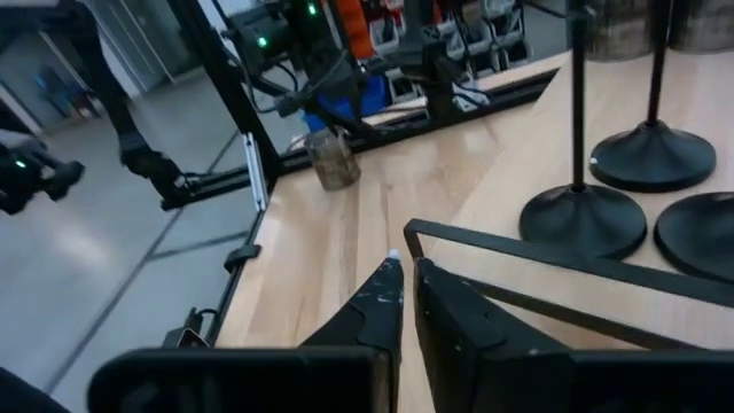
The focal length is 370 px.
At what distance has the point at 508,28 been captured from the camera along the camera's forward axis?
210.0 cm

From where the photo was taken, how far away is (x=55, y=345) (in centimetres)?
205.0

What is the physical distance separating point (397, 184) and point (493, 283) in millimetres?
405

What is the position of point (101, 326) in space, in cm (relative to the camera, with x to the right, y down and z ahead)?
(-149.4, 65.1, 205.8)

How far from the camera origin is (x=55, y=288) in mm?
2574

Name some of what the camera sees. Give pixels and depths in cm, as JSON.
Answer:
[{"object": "holders", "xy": [584, 221], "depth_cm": 21.3}]

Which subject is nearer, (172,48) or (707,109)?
(707,109)

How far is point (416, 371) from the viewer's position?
350 millimetres

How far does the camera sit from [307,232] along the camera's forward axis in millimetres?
589

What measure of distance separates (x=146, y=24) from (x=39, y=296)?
154.68 inches

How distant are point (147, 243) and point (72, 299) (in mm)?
545

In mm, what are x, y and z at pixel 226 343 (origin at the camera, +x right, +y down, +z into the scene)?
(-176, 165, 457)

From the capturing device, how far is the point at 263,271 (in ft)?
1.799

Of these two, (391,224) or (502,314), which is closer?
(502,314)

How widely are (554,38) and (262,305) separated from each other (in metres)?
3.175

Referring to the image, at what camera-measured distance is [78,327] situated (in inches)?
83.43

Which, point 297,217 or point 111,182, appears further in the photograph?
point 111,182

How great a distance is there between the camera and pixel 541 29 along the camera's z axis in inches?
105.90
